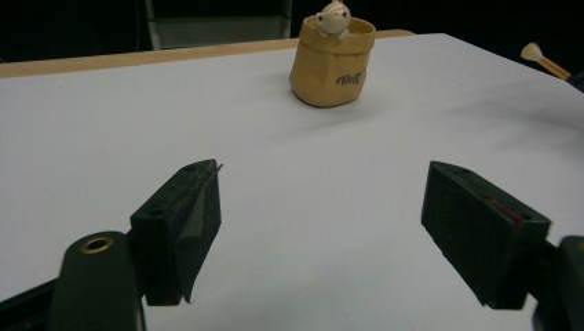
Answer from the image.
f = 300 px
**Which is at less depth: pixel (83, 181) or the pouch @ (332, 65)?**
I'd say pixel (83, 181).

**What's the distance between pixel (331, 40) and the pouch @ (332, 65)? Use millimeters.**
I get 24 mm.

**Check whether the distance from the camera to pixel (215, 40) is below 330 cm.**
Yep

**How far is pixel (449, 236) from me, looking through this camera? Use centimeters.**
8.7 cm.

